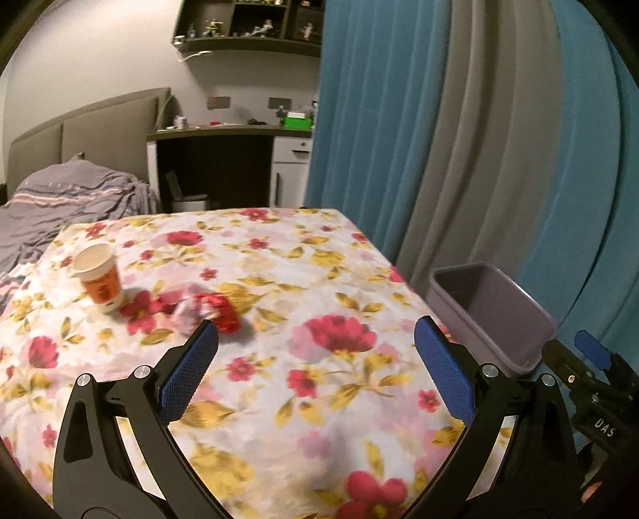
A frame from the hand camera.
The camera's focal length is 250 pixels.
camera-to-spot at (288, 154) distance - 4.1 ft.
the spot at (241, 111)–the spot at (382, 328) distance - 5.8 ft.
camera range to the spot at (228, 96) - 4.6 ft.
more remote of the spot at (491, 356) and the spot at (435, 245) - The spot at (435, 245).
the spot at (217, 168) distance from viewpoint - 4.6 ft.
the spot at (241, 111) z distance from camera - 4.9 ft.
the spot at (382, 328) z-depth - 1.0 ft.
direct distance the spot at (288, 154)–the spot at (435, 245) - 3.3 ft.
